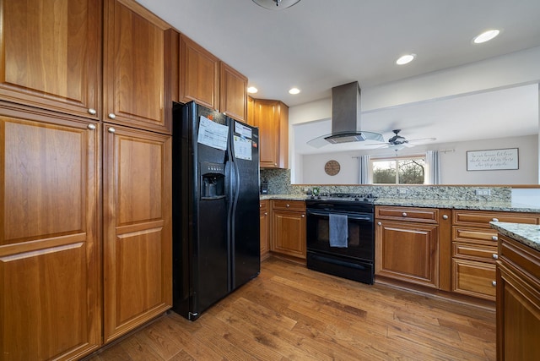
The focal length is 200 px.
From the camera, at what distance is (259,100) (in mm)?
2904

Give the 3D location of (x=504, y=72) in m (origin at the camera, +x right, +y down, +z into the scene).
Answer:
(2.19, -1.01, 1.84)

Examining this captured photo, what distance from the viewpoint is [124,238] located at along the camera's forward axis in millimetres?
1271

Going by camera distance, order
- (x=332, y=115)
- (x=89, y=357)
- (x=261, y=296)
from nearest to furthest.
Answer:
(x=89, y=357), (x=261, y=296), (x=332, y=115)

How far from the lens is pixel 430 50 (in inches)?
70.4

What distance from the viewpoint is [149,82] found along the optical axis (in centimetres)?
139

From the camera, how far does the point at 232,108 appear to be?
210 cm

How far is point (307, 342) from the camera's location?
129 centimetres

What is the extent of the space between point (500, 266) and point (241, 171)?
169 cm

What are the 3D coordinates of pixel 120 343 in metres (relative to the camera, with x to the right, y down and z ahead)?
(-0.97, 1.06, 1.28)

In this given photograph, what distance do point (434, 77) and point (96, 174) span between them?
3.14 metres

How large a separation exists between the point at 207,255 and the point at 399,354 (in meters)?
1.41

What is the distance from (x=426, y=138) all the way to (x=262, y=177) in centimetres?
438

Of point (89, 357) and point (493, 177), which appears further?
point (493, 177)

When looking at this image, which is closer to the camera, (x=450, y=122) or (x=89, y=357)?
(x=89, y=357)

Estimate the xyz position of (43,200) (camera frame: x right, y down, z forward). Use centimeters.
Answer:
(-113, 10, 98)

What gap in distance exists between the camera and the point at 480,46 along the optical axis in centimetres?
173

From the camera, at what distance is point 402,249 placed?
1931mm

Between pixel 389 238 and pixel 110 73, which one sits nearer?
pixel 110 73

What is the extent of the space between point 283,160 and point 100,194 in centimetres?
224

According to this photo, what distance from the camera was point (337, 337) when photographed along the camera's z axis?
4.38 ft

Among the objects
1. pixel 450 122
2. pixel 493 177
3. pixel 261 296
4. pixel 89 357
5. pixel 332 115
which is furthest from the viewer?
pixel 493 177

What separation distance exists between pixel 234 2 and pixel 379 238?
2.36 metres
